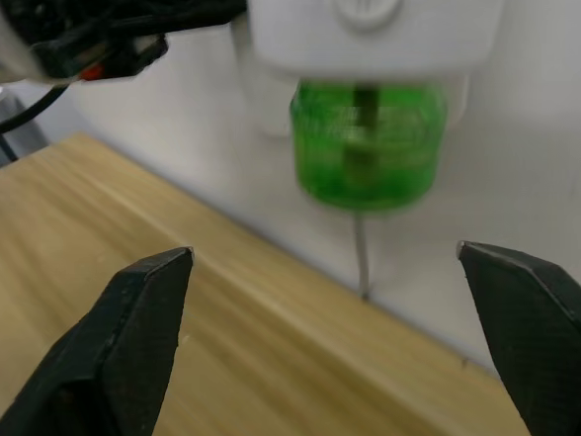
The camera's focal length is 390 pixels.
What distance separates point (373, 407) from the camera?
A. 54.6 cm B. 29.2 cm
B. 29.2 cm
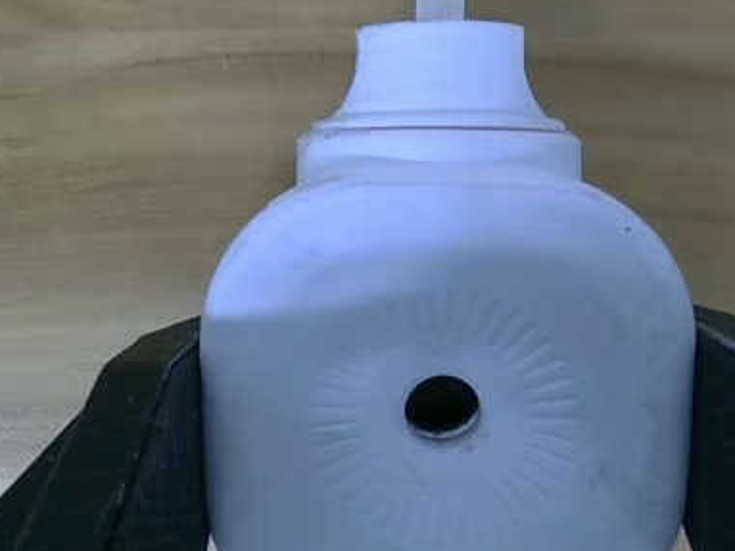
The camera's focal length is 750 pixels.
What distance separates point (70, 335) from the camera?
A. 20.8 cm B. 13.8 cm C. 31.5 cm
B. 13.8 cm
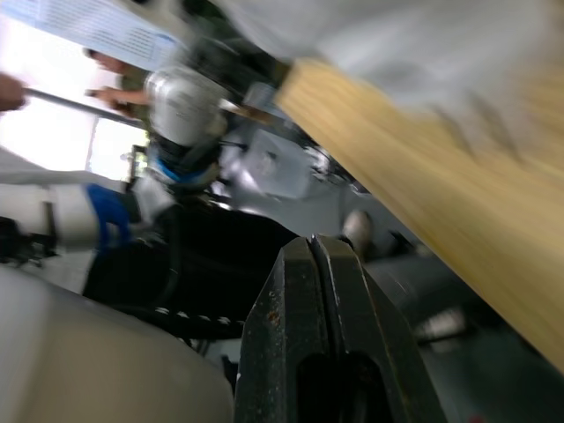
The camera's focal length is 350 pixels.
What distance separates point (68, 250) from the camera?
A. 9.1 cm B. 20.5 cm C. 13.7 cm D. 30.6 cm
D. 30.6 cm
